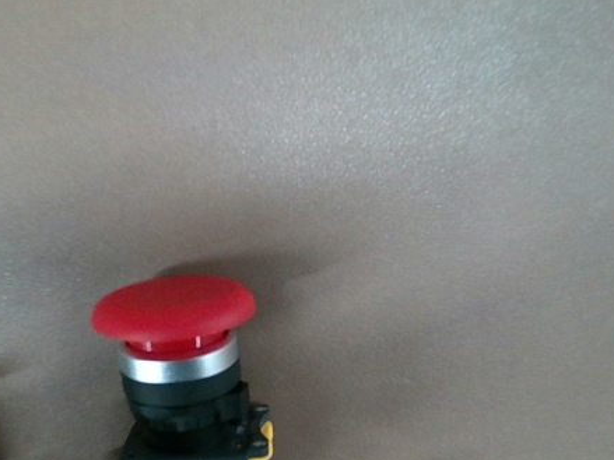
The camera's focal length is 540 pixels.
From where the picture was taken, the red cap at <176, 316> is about 0.12m away.
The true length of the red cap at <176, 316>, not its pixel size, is 0.04m.
